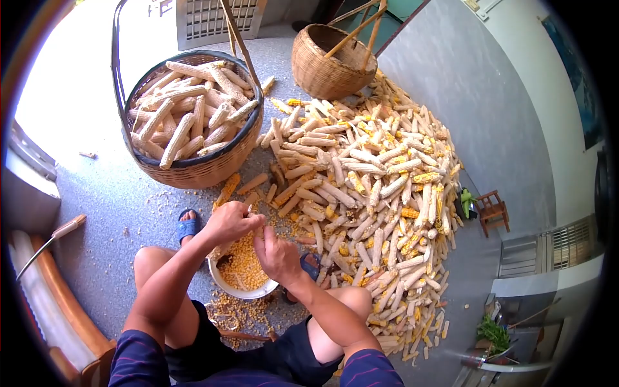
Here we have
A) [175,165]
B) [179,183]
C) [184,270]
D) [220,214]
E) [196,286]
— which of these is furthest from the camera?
[196,286]

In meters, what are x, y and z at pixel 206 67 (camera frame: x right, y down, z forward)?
(-0.382, -0.483, 0.561)

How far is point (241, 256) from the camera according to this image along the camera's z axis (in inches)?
27.24

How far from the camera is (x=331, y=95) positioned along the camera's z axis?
1.081m

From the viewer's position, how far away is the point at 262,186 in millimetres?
933

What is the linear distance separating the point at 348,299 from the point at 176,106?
0.727 metres

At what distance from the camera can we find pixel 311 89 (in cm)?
105.6

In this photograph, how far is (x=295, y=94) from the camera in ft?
3.792

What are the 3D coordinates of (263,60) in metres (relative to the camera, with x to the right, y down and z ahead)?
(-0.313, -0.948, 1.143)

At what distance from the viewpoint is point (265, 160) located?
3.143 feet

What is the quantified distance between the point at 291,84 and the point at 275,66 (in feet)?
0.684

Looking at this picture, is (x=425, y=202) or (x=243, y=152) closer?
(x=243, y=152)

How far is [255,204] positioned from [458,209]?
181.8cm

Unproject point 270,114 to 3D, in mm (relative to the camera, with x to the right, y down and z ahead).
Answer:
(-212, -459, 1055)

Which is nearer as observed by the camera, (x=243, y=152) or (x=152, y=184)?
(x=243, y=152)

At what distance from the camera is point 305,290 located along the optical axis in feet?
1.230

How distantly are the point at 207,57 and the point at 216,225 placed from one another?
0.716 meters

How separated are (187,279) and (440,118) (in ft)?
7.601

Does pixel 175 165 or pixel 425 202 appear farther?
pixel 425 202

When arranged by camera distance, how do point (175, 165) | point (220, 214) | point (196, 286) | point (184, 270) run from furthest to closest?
1. point (196, 286)
2. point (175, 165)
3. point (220, 214)
4. point (184, 270)

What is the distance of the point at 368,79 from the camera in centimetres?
94.9

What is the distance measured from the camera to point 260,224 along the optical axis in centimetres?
38.6

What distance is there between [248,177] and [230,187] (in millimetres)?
113
